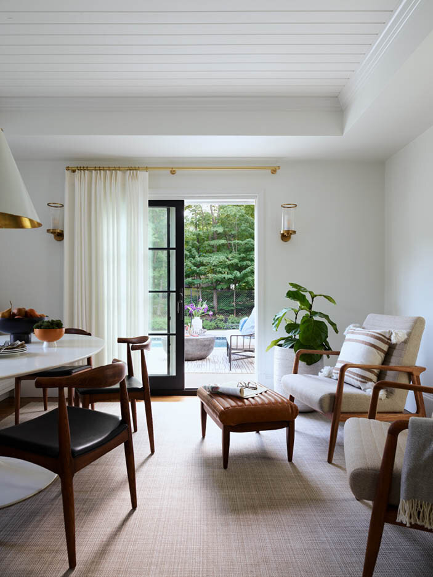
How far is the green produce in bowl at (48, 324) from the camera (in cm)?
219.3
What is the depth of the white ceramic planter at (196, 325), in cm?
652.0
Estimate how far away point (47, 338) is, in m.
2.189
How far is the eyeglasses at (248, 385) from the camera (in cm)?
263.7
